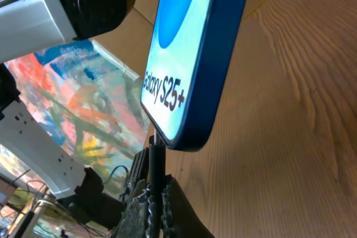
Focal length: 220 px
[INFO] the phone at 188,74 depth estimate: 0.050 meters.
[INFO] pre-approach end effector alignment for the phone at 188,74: 0.009 meters right, 0.058 meters up.
